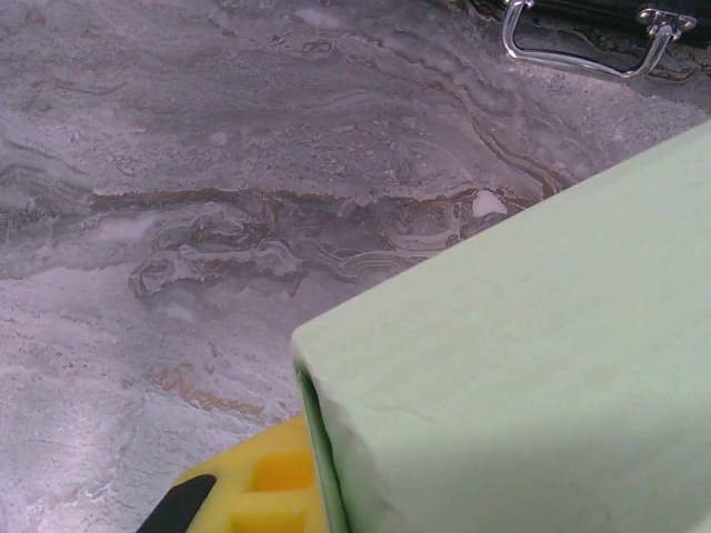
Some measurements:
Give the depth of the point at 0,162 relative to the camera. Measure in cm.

28.1 centimeters

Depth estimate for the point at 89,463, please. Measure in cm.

24.0 centimeters

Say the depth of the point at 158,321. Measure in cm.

25.8 centimeters

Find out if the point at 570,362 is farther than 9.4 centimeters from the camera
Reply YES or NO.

NO

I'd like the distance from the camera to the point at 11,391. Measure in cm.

24.8 centimeters

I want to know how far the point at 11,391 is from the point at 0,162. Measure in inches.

5.8 inches

